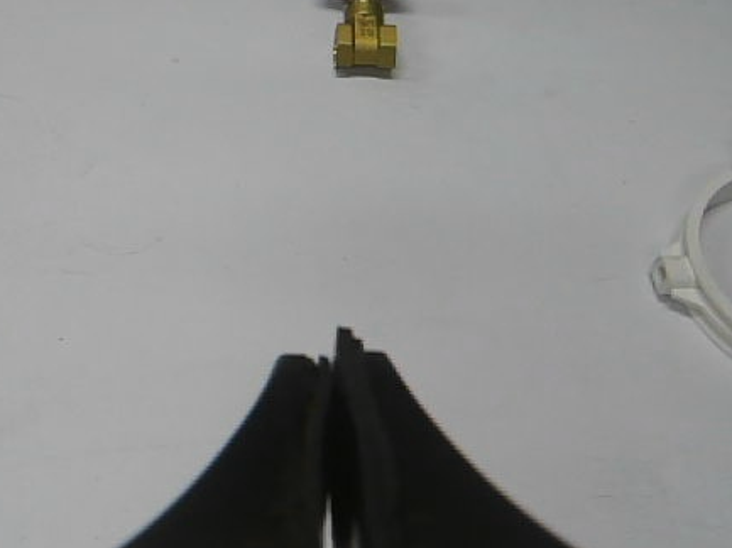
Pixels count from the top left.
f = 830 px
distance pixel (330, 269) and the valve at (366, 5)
16.7 cm
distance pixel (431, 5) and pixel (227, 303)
24.7 cm
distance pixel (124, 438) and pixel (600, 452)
19.4 cm
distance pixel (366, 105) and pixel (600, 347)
17.9 cm
